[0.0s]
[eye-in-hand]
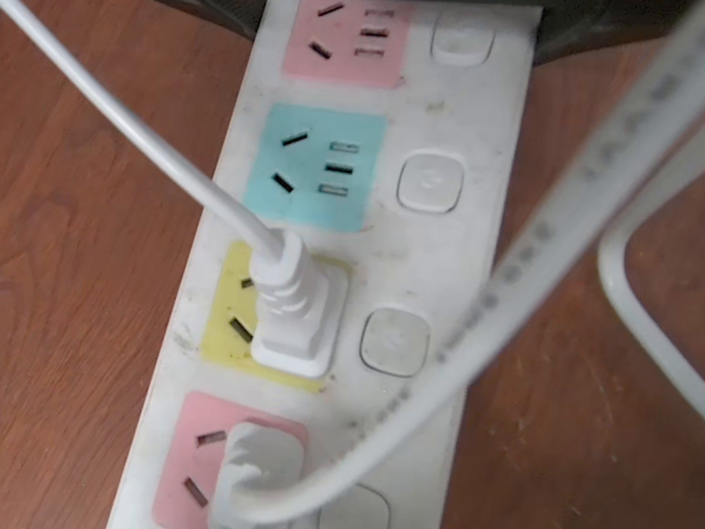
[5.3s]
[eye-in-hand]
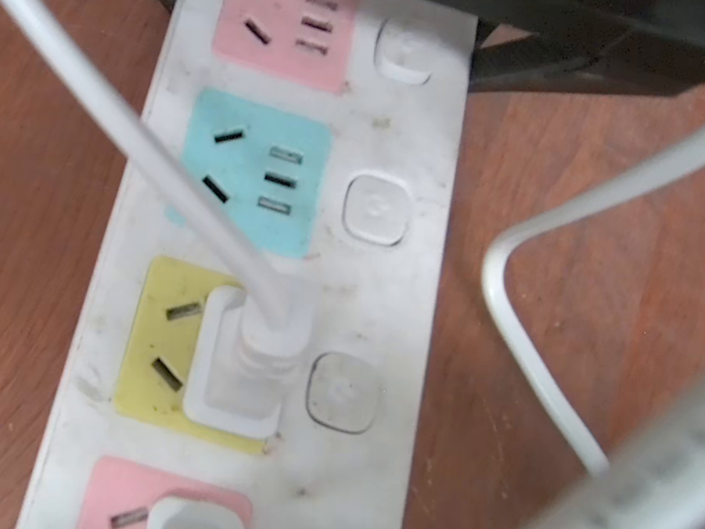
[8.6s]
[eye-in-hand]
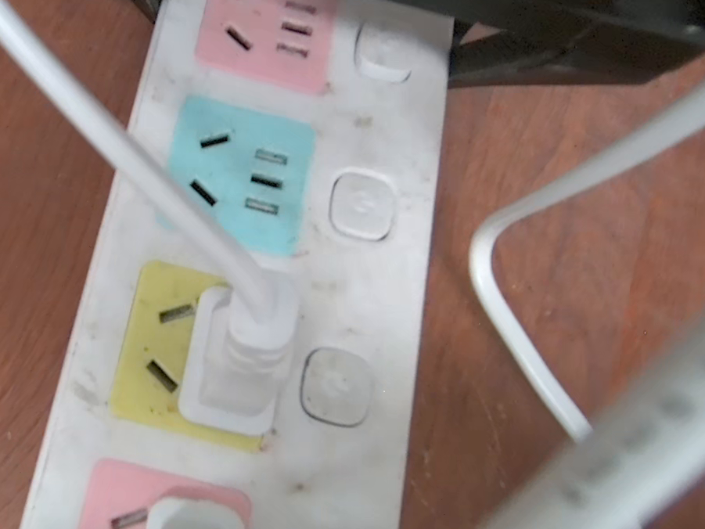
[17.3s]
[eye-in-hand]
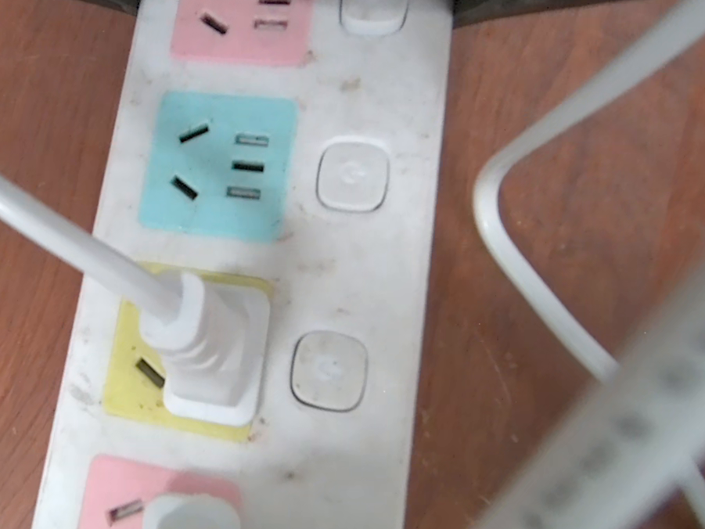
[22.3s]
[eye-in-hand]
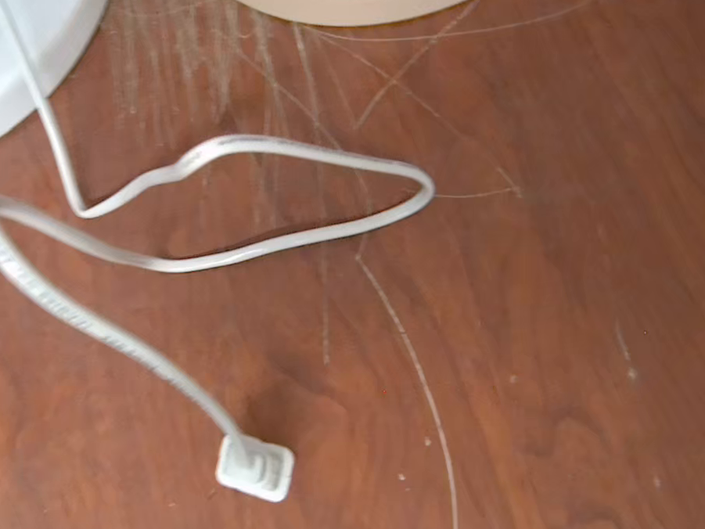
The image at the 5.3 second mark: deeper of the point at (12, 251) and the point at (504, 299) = the point at (504, 299)
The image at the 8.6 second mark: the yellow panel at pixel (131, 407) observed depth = 3.9 inches
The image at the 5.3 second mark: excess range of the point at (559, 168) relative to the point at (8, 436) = 3.3 inches
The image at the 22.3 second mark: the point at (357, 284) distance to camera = 9.0 inches
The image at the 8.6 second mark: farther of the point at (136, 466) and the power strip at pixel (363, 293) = the power strip at pixel (363, 293)
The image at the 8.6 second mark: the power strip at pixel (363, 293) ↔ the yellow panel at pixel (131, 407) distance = 2.2 inches
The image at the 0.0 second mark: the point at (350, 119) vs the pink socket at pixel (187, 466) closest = the pink socket at pixel (187, 466)
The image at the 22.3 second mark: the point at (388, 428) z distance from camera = 8.4 inches
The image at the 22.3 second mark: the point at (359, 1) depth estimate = 9.6 inches
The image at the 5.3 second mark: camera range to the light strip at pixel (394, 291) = 5.0 inches
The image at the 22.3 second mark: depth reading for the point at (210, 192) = 9.3 inches
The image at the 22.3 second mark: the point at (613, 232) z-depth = 9.4 inches
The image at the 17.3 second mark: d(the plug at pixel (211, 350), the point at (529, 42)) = 5.4 inches
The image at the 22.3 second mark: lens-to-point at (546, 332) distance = 9.0 inches
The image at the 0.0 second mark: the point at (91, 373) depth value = 6.3 inches
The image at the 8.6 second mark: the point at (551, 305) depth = 7.1 inches
